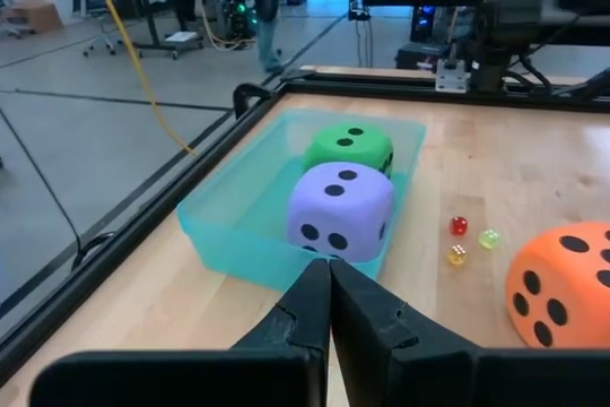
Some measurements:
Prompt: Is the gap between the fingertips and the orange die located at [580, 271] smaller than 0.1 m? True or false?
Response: False.

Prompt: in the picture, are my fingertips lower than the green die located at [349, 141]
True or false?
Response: True.

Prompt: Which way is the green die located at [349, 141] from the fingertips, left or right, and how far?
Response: Right by 0.046 m.

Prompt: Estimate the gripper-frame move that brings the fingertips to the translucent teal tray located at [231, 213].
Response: Left by 0.079 m, down by 0.085 m and forward by 0.273 m.

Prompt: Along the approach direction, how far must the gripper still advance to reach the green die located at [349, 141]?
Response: 0.279 m.

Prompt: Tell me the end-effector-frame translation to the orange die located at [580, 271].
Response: Right by 0.167 m, down by 0.059 m and forward by 0.102 m.

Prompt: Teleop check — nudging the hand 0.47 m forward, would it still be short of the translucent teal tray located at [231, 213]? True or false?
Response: False.

